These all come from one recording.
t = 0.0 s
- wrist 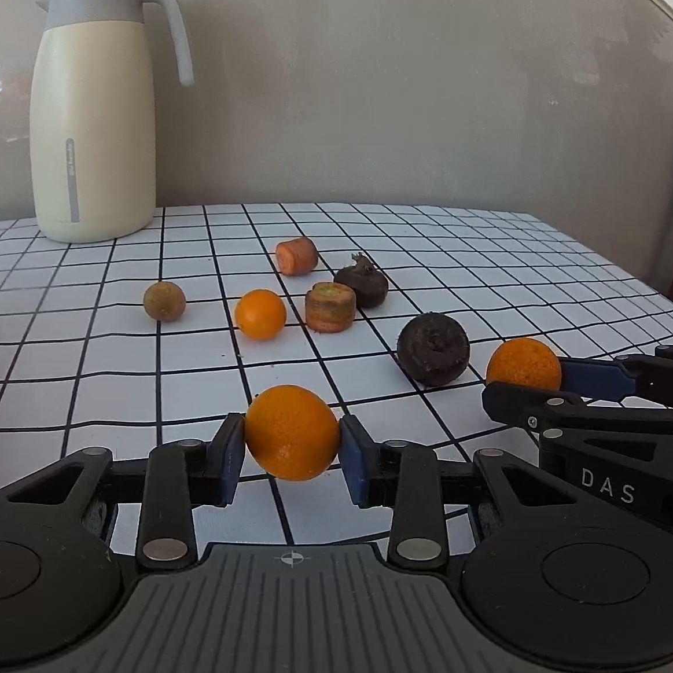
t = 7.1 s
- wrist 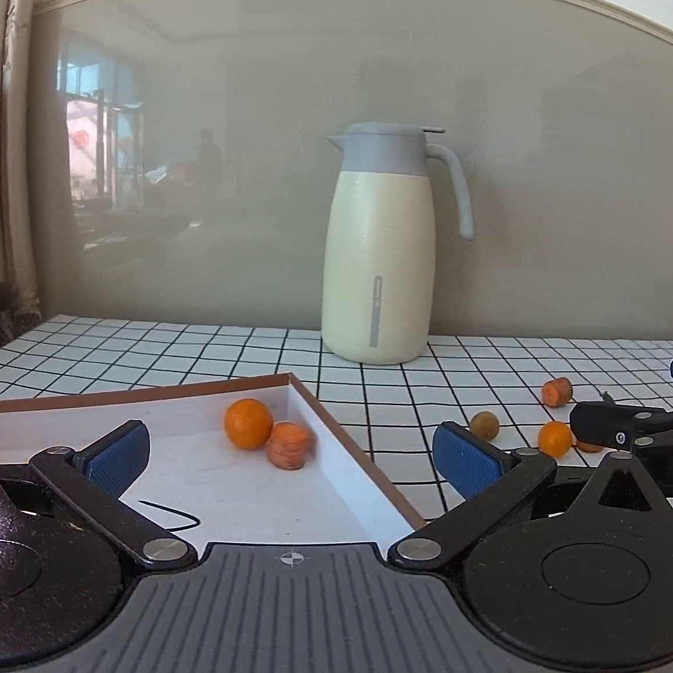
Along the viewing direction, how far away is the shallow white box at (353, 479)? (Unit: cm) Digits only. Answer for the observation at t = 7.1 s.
26.1

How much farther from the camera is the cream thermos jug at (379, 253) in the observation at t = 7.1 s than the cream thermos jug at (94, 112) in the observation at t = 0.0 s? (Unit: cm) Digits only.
12.7

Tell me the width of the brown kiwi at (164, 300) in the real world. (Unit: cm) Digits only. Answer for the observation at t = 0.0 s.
2.8

